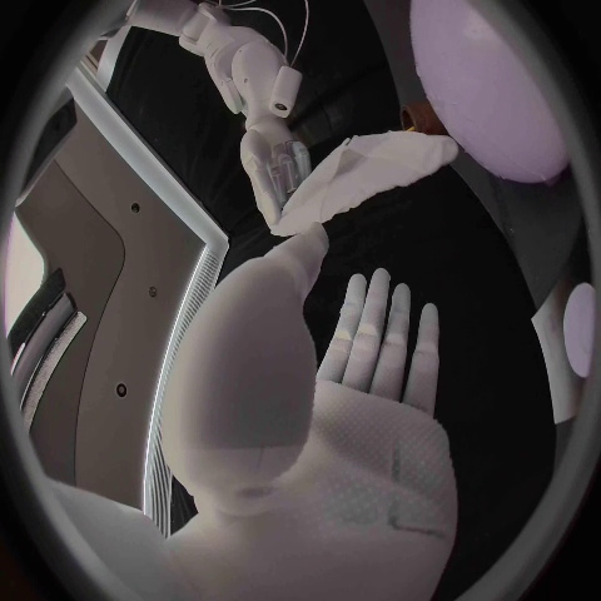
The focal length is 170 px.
point (153,298) depth estimate - 0.98 metres
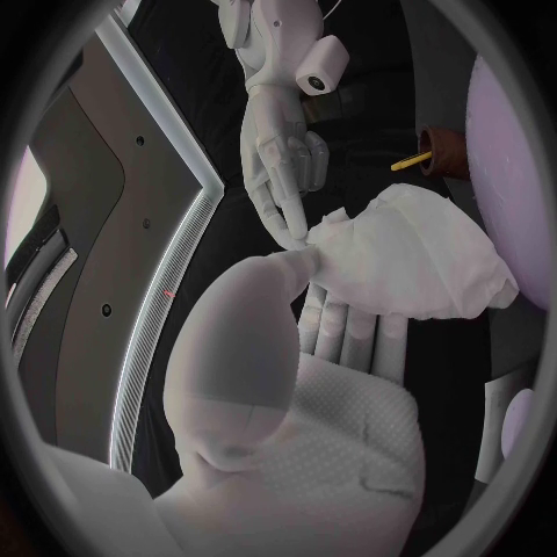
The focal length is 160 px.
point (173,291) depth estimate - 1.20 metres
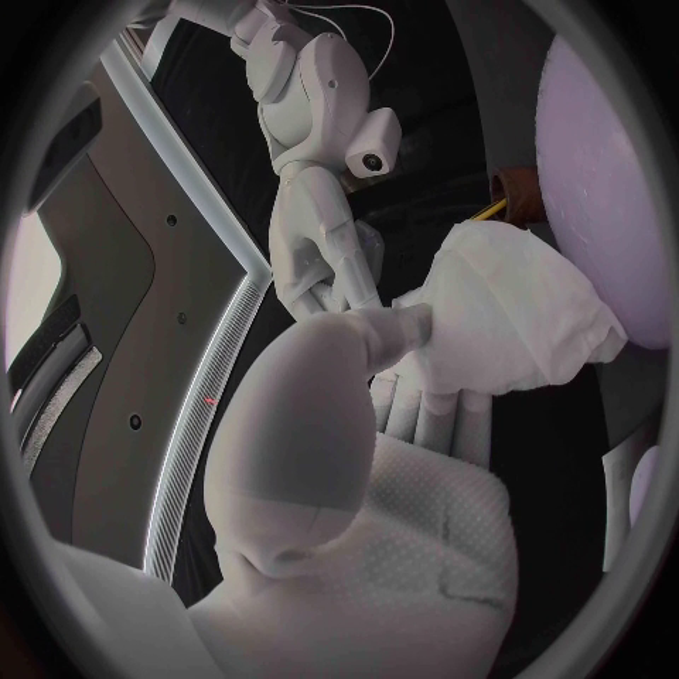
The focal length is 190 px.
point (244,350) depth estimate - 1.34 metres
